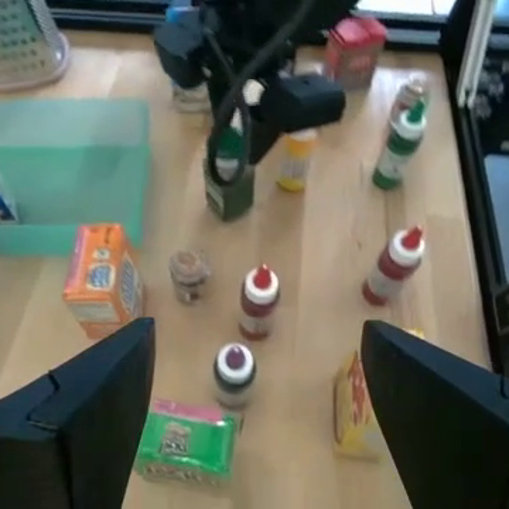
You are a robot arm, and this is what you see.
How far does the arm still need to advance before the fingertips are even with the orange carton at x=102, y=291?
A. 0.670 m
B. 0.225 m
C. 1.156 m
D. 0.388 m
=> B
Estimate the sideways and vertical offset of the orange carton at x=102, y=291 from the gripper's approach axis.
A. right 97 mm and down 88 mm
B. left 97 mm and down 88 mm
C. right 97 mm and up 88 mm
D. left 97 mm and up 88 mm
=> B
